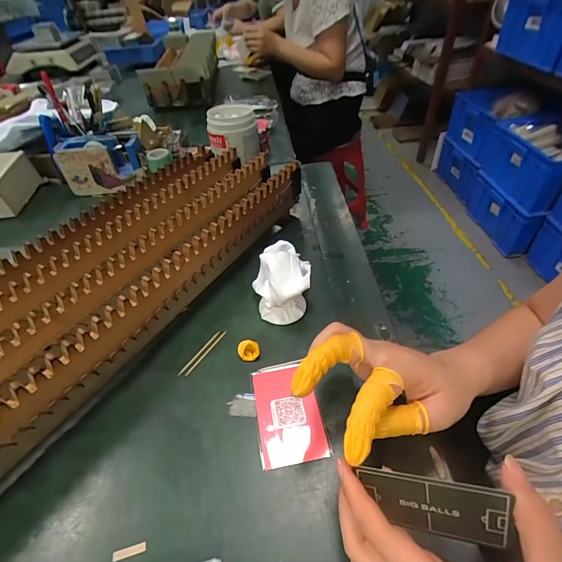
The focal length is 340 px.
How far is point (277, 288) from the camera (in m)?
0.344
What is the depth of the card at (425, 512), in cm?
20.0
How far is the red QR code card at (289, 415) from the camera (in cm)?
30.2
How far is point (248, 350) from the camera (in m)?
0.335
